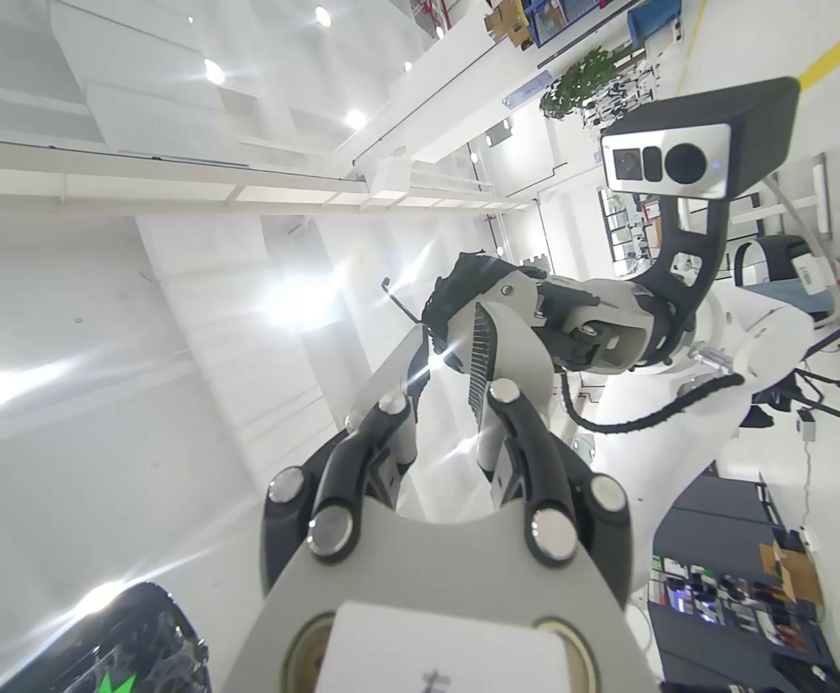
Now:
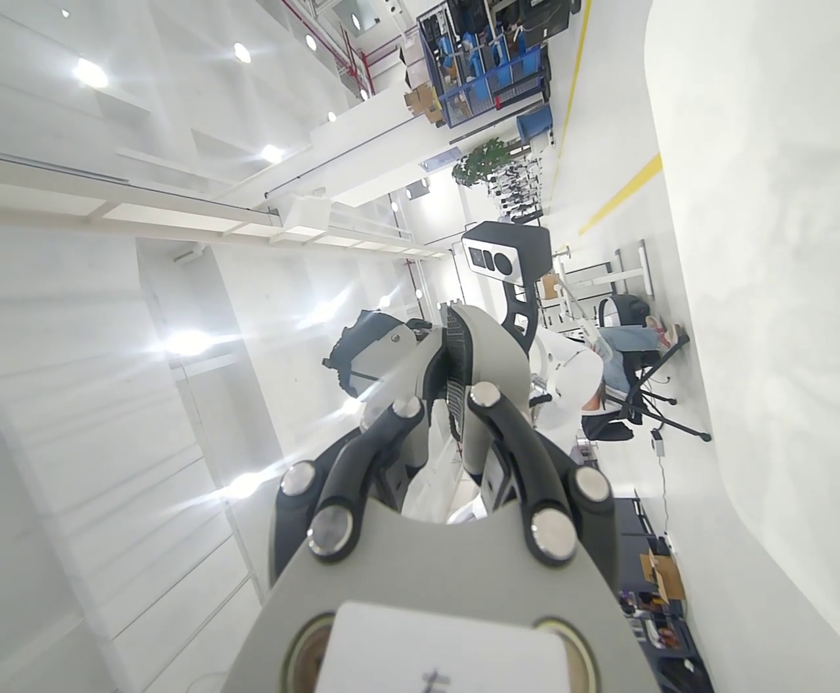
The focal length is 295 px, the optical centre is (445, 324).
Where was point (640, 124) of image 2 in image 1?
out of view
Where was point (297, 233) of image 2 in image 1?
[382, 197]
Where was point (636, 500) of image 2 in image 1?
[761, 485]
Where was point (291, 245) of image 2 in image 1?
[378, 210]
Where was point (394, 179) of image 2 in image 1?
[474, 124]
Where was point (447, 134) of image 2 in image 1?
[535, 57]
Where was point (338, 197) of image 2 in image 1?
[418, 154]
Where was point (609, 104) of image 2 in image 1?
out of view
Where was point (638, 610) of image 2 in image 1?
[749, 599]
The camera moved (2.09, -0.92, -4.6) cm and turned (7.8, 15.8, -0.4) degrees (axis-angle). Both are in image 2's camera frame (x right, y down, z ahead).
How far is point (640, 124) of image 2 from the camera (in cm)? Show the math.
Match in image 1: out of view, so can't triangulate
Depth by eye ≈ 192.9 cm
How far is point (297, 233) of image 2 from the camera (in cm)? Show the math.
Match in image 1: (382, 197)
Lens distortion: small
Corrected for the turn = (382, 197) rotated by (-7.8, -15.8, 0.4) degrees = (296, 231)
Disparity in y = 231 - 233 = -2 px, too small to triangulate
Depth by eye ≈ 537.9 cm
